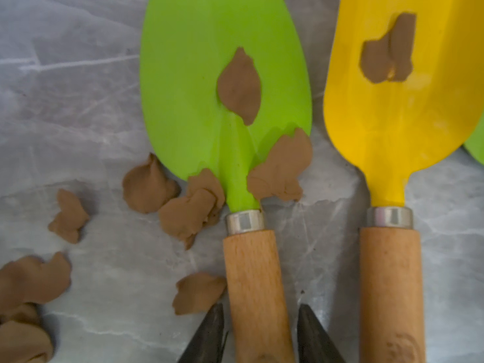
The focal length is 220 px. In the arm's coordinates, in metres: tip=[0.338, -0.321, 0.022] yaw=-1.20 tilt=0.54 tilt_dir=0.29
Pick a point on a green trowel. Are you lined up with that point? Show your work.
Green trowel: at (184, 85)
Where the gripper would land: (259, 319)
Error right in the image ≈ -0.032 m
Error up in the image ≈ 0.094 m
Image right, in the arm's axes = (cos(yaw), sin(yaw)) = (cos(-1.20), sin(-1.20)) = (0.362, -0.932)
Image up, in the arm's axes = (-sin(yaw), cos(yaw)) = (0.932, 0.362)
Move = error right × image right + error up × image up = -0.032 × (0.362, -0.932) + 0.094 × (0.932, 0.362) = (0.076, 0.064) m
Goal = tip + move = (0.338, -0.321) + (0.076, 0.064) = (0.414, -0.257) m
Length of the move = √(0.076² + 0.064²) = 0.099 m
Lined up (within 0.02 m)? 0.099 ≥ 0.02, so no
